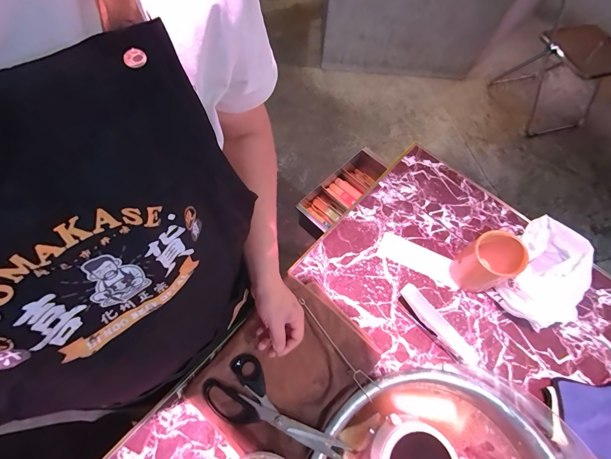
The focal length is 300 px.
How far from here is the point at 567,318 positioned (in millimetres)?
535

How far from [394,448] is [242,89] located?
22.10 inches

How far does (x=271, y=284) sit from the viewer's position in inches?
18.18

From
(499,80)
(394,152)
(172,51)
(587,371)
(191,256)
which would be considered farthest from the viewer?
(499,80)

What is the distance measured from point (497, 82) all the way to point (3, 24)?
100.03 inches

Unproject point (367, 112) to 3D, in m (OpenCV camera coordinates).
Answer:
(0.402, -0.763, 1.939)

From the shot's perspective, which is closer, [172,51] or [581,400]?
[172,51]

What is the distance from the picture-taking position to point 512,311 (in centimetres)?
55.7

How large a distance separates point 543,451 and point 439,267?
0.34 metres

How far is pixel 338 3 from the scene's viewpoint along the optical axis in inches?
67.09

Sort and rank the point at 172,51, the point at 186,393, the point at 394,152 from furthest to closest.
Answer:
the point at 394,152
the point at 186,393
the point at 172,51

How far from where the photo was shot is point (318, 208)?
2.634ft

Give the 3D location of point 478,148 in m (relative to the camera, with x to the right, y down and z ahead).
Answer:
(1.037, -0.487, 1.782)

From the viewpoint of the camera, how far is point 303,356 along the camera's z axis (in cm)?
53.9

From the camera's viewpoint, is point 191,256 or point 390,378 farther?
point 390,378

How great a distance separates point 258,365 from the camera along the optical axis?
0.52 metres

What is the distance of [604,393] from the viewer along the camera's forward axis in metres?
0.52

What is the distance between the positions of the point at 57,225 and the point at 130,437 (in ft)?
1.50

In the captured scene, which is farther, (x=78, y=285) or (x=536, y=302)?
(x=536, y=302)

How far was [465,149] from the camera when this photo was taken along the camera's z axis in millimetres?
1752

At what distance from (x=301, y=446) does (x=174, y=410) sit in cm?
21.7

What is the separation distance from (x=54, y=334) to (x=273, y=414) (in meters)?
0.38

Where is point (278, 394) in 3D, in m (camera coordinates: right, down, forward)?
(-0.046, 0.281, 0.508)
